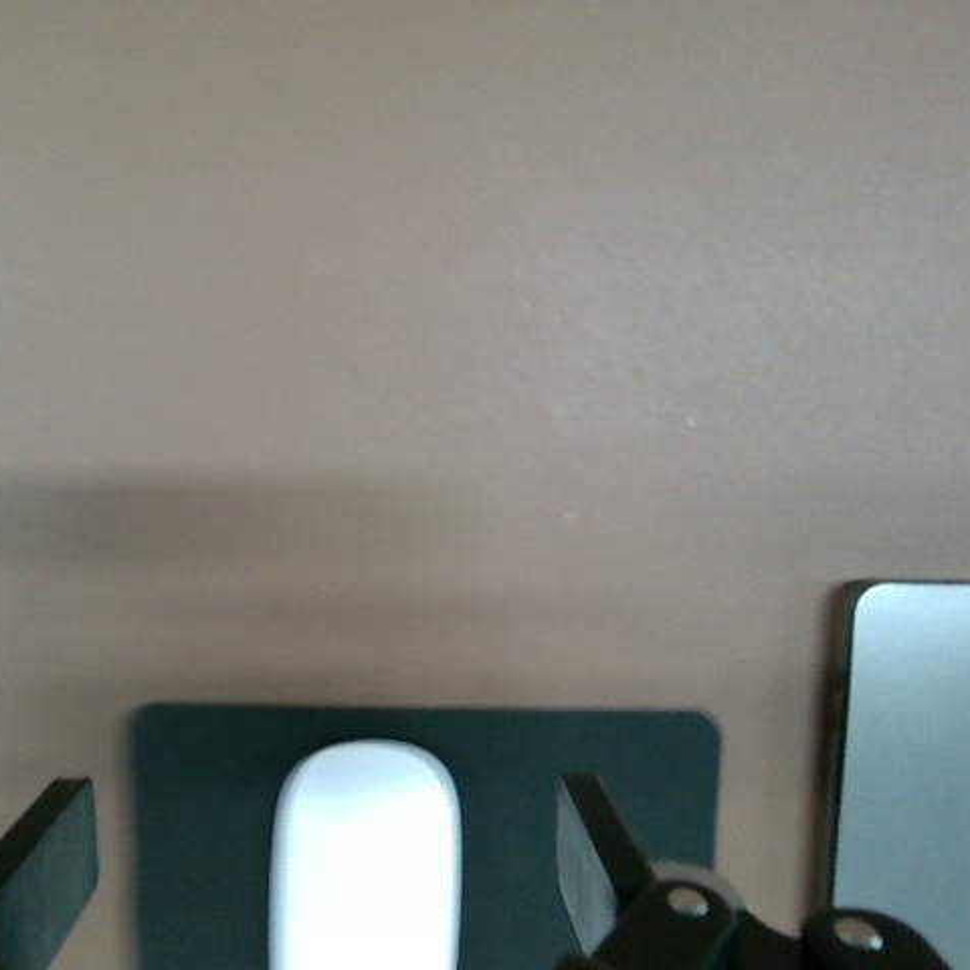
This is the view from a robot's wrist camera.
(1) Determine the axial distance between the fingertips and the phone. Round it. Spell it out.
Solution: Eleven centimetres
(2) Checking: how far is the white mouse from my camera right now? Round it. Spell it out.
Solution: Twenty-seven centimetres
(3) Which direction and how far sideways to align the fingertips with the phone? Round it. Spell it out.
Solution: Twenty centimetres right
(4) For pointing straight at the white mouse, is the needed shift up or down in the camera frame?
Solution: Down
